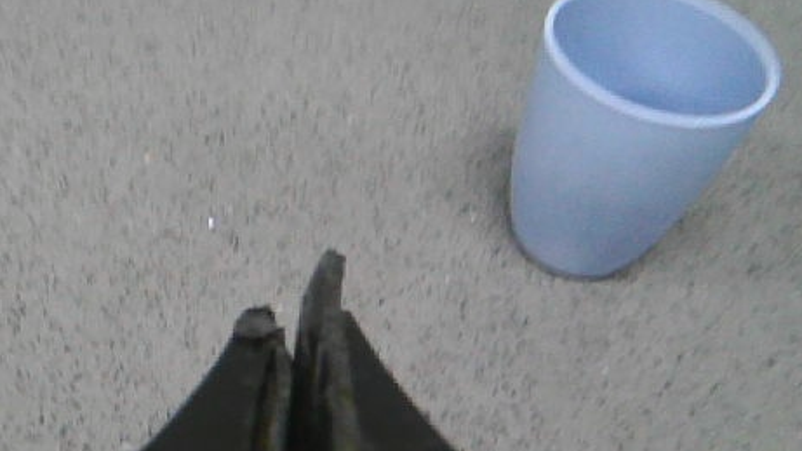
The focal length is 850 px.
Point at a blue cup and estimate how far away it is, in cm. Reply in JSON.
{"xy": [654, 80], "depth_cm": 34.2}
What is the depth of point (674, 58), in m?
0.332
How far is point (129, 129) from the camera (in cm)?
39.8
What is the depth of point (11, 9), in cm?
45.4
